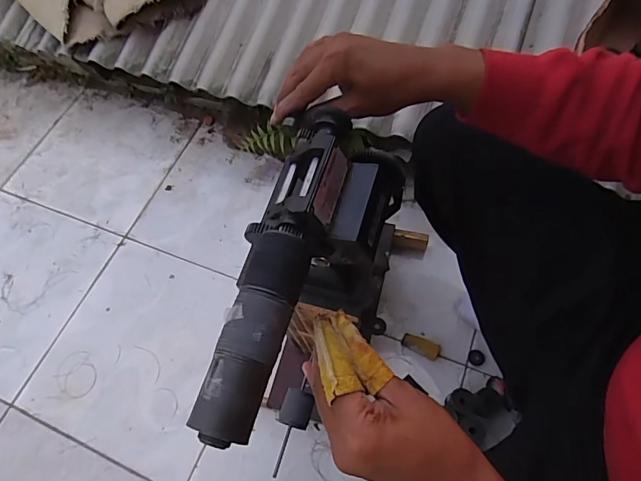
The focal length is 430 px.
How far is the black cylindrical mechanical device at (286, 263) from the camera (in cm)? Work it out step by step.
Endpoints: (328, 105), (221, 450)
True size ≈ 28.7 cm
Size in pixels = √((328 − 221)² + (450 − 105)²) = 361 px
Depth = focal length × true size ÷ size in pixels = 430 × 28.7 ÷ 361 = 34.2 cm
